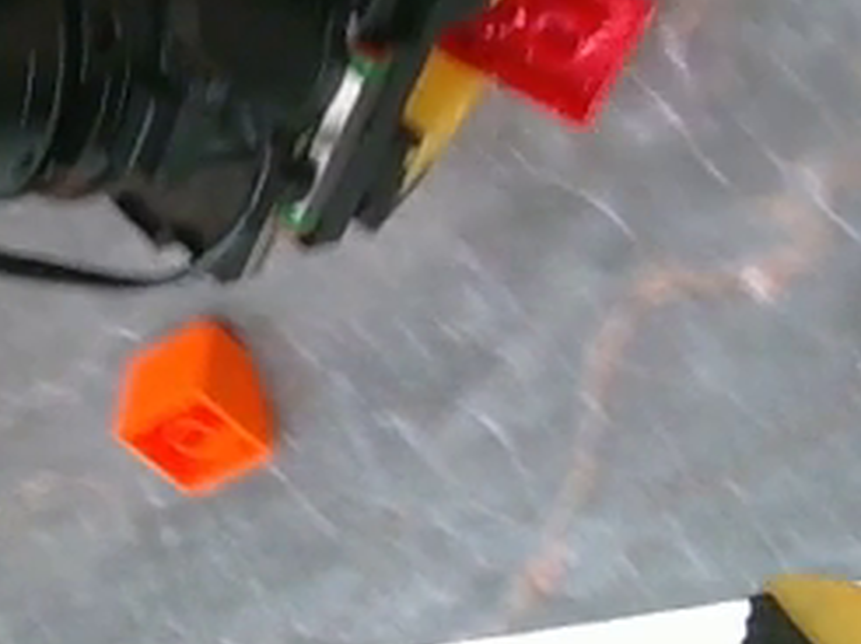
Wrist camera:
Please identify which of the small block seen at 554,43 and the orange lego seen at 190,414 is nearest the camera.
the small block

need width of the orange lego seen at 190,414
4.0 cm

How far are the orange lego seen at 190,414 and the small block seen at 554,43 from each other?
15.2 cm

